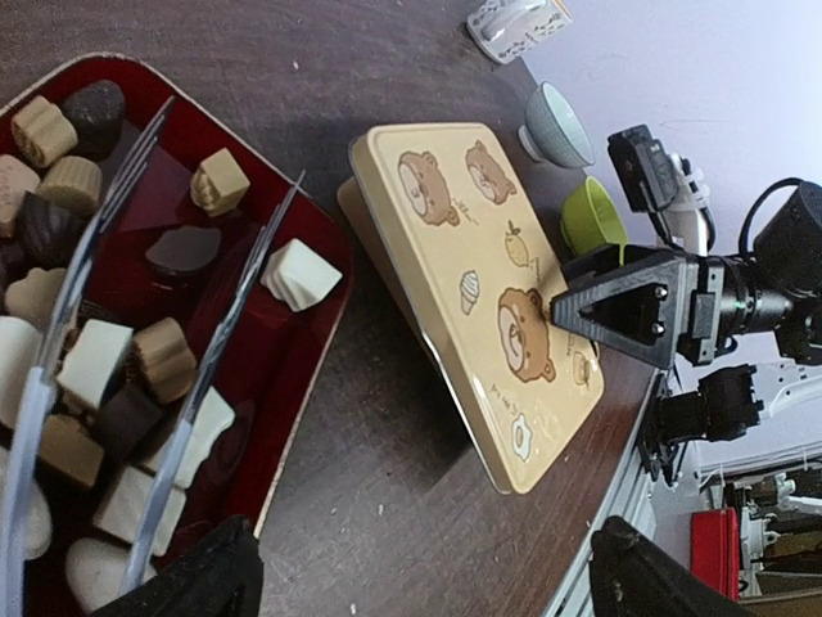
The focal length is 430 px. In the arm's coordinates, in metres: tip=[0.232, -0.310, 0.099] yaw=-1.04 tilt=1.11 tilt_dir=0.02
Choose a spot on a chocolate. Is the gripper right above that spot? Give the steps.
Chocolate: at (95, 108)
Spot straight below the gripper: (265, 526)
Offset right in the picture ≈ -0.119 m
Offset up in the picture ≈ 0.136 m
Picture right, in the arm's axes = (cos(yaw), sin(yaw)) = (cos(-1.04), sin(-1.04)) = (0.506, -0.862)
Picture up, in the arm's axes = (-sin(yaw), cos(yaw)) = (0.862, 0.506)
Move = offset right * picture right + offset up * picture up = -0.119 * (0.506, -0.862) + 0.136 * (0.862, 0.506) = (0.057, 0.171) m
New position = tip + move = (0.232, -0.310) + (0.057, 0.171) = (0.289, -0.139) m
Distance to move = sqrt(0.057^2 + 0.171^2) = 0.180 m
Lined up (within 0.02 m)? 0.180 >= 0.02, so no
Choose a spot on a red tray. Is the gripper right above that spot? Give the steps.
Red tray: at (278, 347)
Spot straight below the gripper: (265, 526)
Offset right in the picture ≈ -0.004 m
Offset up in the picture ≈ 0.076 m
Picture right, in the arm's axes = (cos(yaw), sin(yaw)) = (cos(-1.04), sin(-1.04)) = (0.506, -0.862)
Picture up, in the arm's axes = (-sin(yaw), cos(yaw)) = (0.862, 0.506)
Move = offset right * picture right + offset up * picture up = -0.004 * (0.506, -0.862) + 0.076 * (0.862, 0.506) = (0.063, 0.042) m
New position = tip + move = (0.232, -0.310) + (0.063, 0.042) = (0.295, -0.268) m
Distance to move = sqrt(0.063^2 + 0.042^2) = 0.076 m
Lined up (within 0.02 m)? 0.076 >= 0.02, so no
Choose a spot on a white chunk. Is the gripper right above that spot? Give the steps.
White chunk: at (298, 277)
Spot straight below the gripper: (265, 526)
Offset right in the picture ≈ -0.011 m (measured in the arm's xy plane; from this camera angle, the point appears right of the landing spot)
Offset up in the picture ≈ 0.097 m
Picture right, in the arm's axes = (cos(yaw), sin(yaw)) = (cos(-1.04), sin(-1.04)) = (0.506, -0.862)
Picture up, in the arm's axes = (-sin(yaw), cos(yaw)) = (0.862, 0.506)
Move = offset right * picture right + offset up * picture up = -0.011 * (0.506, -0.862) + 0.097 * (0.862, 0.506) = (0.078, 0.059) m
New position = tip + move = (0.232, -0.310) + (0.078, 0.059) = (0.310, -0.251) m
Distance to move = sqrt(0.078^2 + 0.059^2) = 0.098 m
Lined up (within 0.02 m)? 0.098 >= 0.02, so no
